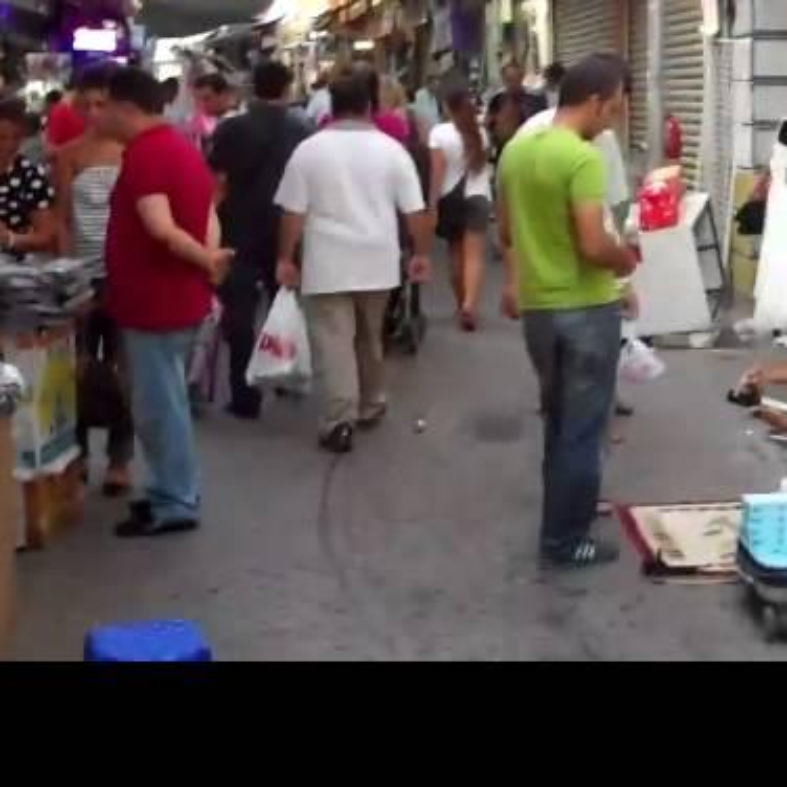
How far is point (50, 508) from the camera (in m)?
6.742
